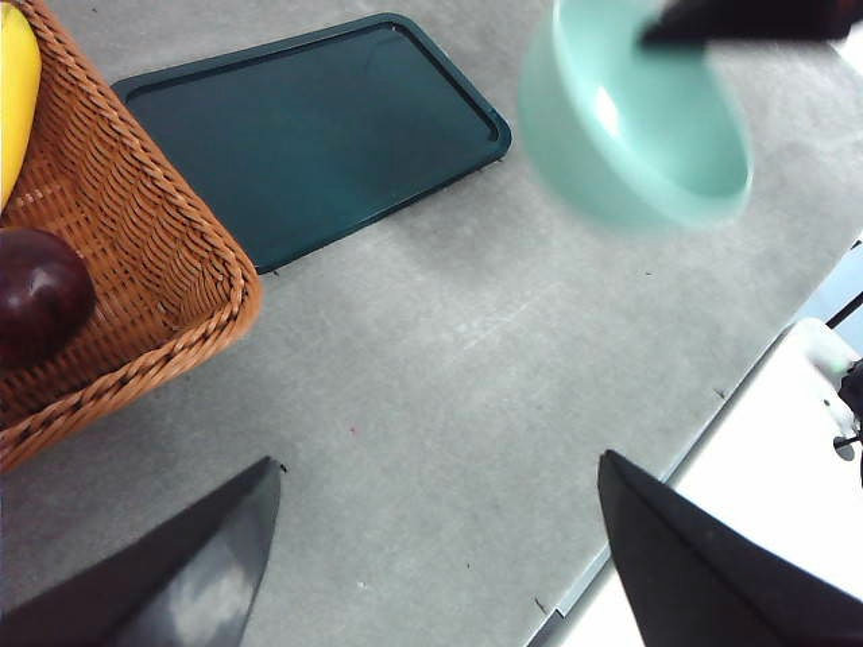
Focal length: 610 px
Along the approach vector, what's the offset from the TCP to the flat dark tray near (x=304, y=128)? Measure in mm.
Around 353 millimetres forward.

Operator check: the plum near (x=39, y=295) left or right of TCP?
Hmm, left.

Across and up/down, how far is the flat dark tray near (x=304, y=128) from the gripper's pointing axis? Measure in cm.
The in-plane displacement from the gripper axis to the flat dark tray near (x=304, y=128) amounts to 9.9 centimetres to the left and 4.9 centimetres up.

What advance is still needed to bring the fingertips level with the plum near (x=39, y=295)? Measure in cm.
Roughly 14.6 centimetres.

